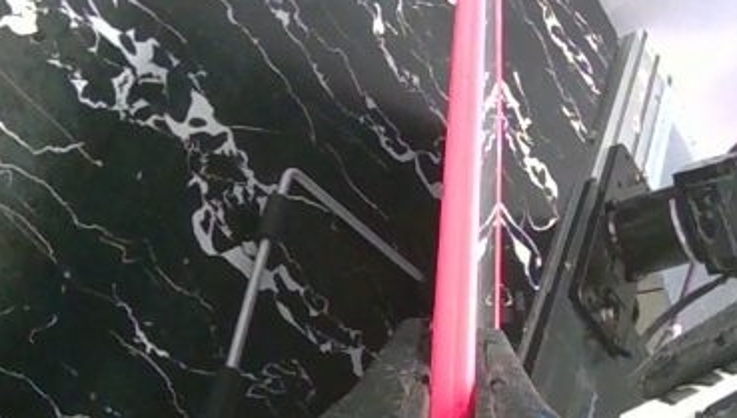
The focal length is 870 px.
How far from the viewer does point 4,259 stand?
30.4 centimetres

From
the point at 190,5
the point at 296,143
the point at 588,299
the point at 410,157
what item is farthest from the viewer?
the point at 588,299

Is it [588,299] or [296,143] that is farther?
[588,299]

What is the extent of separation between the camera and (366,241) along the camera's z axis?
0.449m

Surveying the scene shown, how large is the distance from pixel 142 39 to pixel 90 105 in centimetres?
4.4

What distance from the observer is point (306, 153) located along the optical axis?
0.434m

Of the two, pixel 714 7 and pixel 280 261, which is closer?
pixel 280 261

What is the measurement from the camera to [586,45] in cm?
74.8

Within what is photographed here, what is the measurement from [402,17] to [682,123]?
472mm

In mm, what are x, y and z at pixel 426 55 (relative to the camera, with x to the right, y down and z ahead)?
(38, -96, 546)

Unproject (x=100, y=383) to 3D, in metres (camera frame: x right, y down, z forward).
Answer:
(-0.094, 0.062, 0.315)

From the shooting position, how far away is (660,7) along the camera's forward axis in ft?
2.759

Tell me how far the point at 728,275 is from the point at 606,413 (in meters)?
0.130

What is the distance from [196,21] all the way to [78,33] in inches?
2.49

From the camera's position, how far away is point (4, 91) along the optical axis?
322mm

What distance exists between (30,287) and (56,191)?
0.038 meters

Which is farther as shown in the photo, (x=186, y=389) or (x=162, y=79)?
(x=162, y=79)

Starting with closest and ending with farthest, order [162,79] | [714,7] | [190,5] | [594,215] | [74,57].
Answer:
1. [74,57]
2. [162,79]
3. [190,5]
4. [594,215]
5. [714,7]

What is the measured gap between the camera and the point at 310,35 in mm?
462

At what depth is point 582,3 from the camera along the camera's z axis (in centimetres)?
77.1

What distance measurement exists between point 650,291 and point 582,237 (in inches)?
4.10

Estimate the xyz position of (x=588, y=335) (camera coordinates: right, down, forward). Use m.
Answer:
(0.156, 0.089, 0.597)

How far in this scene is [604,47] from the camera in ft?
2.572
